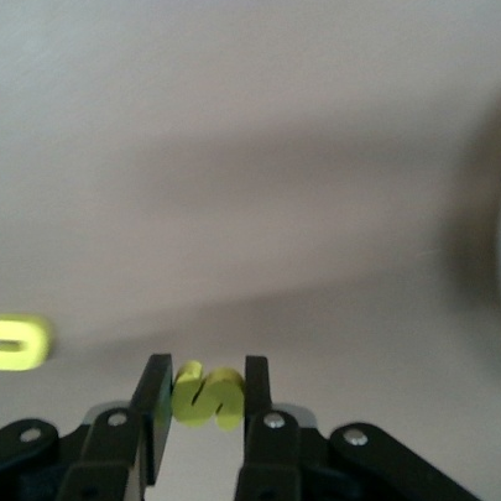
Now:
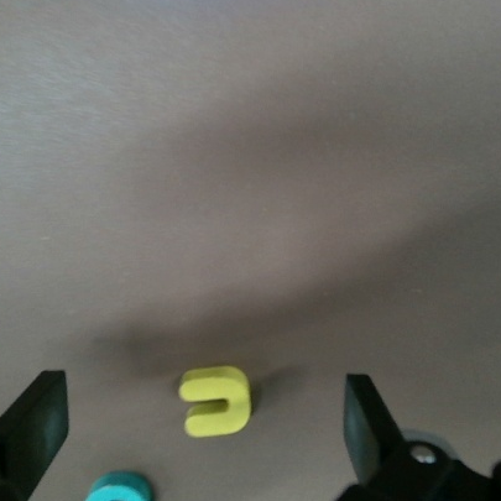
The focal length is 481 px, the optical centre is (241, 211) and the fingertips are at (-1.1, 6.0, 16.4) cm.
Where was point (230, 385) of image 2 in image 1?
[32, 330]
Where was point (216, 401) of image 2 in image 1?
[15, 342]
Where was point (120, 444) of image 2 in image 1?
out of view
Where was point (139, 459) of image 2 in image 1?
out of view
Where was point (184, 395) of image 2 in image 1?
out of view
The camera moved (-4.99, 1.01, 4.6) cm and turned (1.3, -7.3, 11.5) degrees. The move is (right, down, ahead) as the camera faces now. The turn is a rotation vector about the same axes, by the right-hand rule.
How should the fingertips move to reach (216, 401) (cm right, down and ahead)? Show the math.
In image 1: (15, 342)
Lens distortion: small
Corrected for the turn = (15, 342) rotated by (-1.3, 7.3, -11.5) degrees = (114, 382)
Parallax in x = 114 - 216 = -102 px
Pixels from centre = 114 - 241 = -127 px
Depth = (focal length × move right - pixels from centre × move ahead) / parallax = (481 × (-4.99) - (-127) × 4.6) / (-102) = (-2400.19 - (-584.2)) / (-102) = -1815.99 / (-102) = 17.8 cm
Right of the camera = (x - centre x) × depth / focal length = (216 - 241) × 17.8 / 481 = -0.9 cm
Down from the camera = (y - centre y) × depth / focal length = (401 - 211) × 17.8 / 481 = 7.0 cm
Offset = (right, down, depth) - fingertips = (-0.9, 7.0, 17.8) - (-1.1, 6.0, 16.4) = (0.2, 1.0, 1.4) cm
Is that point where the fingertips would close? maybe
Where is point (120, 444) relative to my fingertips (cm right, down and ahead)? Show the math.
In image 1: out of view, so can't triangulate
Estimated depth ≈ 18.4 cm
Right of the camera = (x - centre x) × depth / focal length = (120 - 241) × 18.4 / 481 = -4.6 cm
Down from the camera = (y - centre y) × depth / focal length = (444 - 211) × 18.4 / 481 = 8.9 cm
Offset = (right, down, depth) - fingertips = (-4.6, 8.9, 18.4) - (-1.1, 6.0, 16.4) = (-3.5, 2.9, 2.0) cm
Is that point where the fingertips would close? no
